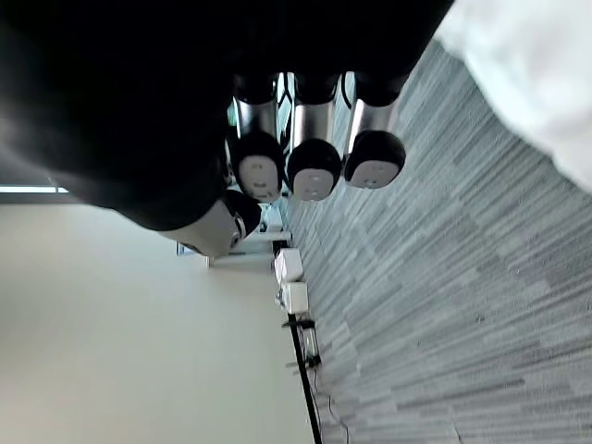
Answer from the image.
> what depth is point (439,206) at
1.028 m
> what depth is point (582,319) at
0.653 m
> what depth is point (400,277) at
1.262 m
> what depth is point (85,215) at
2.584 m
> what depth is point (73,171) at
0.066 m
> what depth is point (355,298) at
1.633 m
